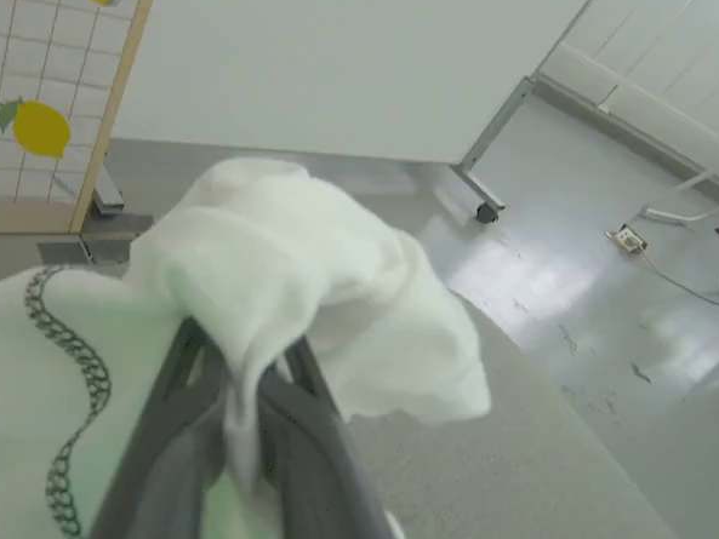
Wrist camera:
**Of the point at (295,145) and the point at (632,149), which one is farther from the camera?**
the point at (632,149)

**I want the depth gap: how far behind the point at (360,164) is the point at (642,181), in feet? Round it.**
4 ft

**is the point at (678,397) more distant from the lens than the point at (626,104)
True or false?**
false

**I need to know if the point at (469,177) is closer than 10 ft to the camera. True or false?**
true

